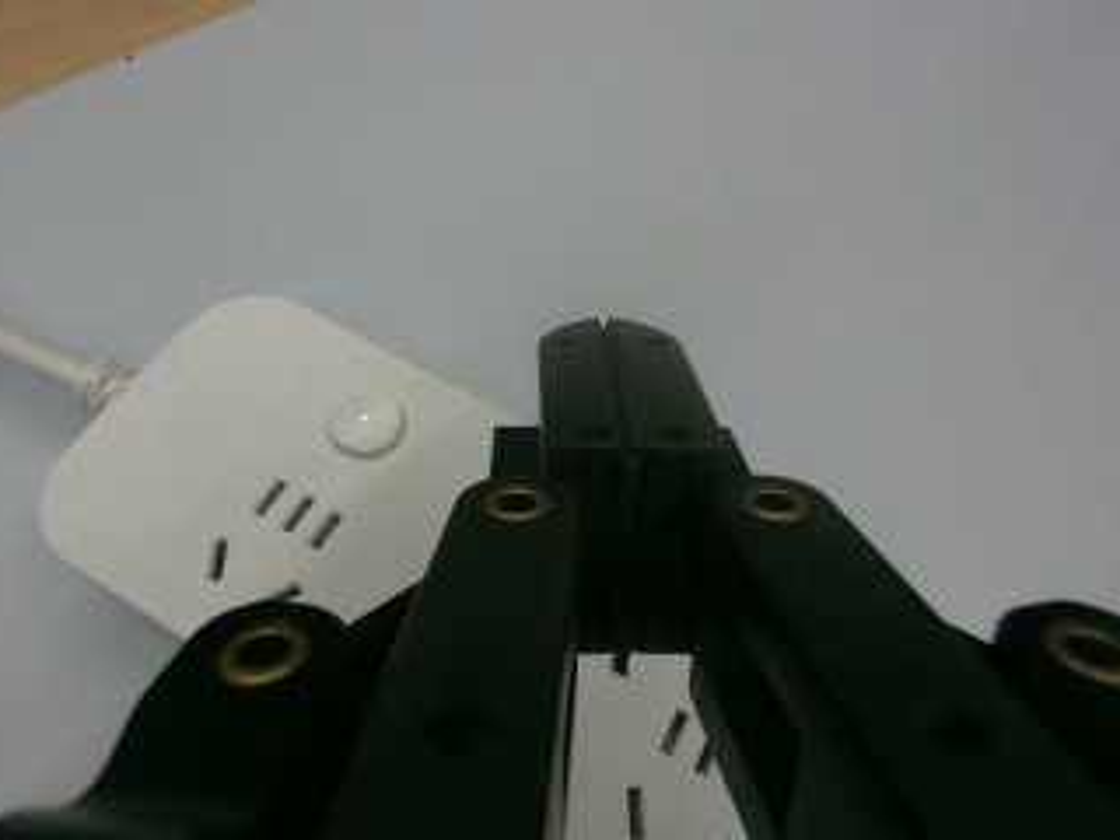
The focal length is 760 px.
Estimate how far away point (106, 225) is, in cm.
21.3
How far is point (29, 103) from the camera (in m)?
0.24
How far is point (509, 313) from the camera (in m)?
0.21
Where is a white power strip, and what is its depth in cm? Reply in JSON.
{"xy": [264, 481], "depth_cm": 14.6}
